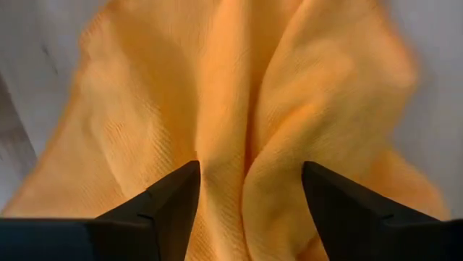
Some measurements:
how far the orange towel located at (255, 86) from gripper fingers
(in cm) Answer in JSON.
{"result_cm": 4.4}
